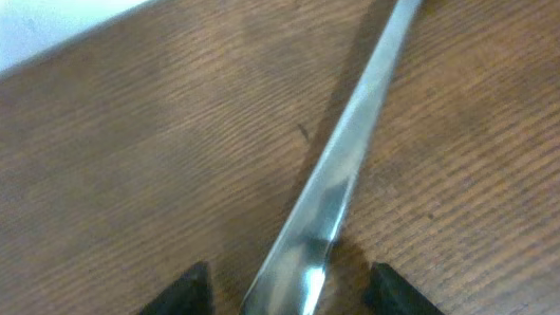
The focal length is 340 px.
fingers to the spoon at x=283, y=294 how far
0.7 centimetres
